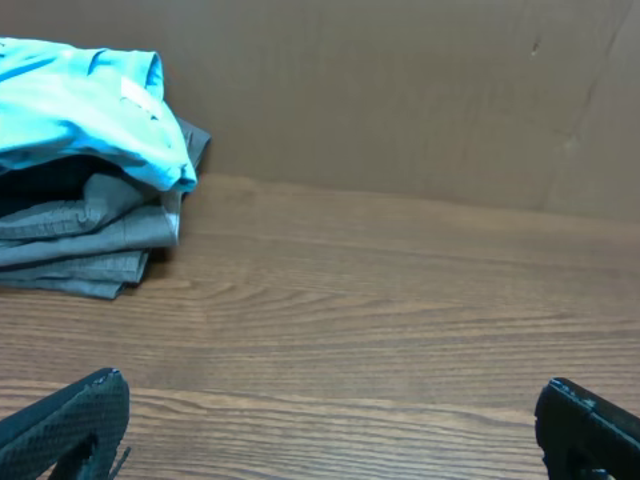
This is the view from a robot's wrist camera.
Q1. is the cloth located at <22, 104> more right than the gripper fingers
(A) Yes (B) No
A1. B

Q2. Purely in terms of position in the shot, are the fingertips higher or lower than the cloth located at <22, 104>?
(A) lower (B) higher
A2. A

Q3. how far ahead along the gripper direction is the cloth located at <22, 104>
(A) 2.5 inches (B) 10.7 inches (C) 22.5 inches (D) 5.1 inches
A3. B

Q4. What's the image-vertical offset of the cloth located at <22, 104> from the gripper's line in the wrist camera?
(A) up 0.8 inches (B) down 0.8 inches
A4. A

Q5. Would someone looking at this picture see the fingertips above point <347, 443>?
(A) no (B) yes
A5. B

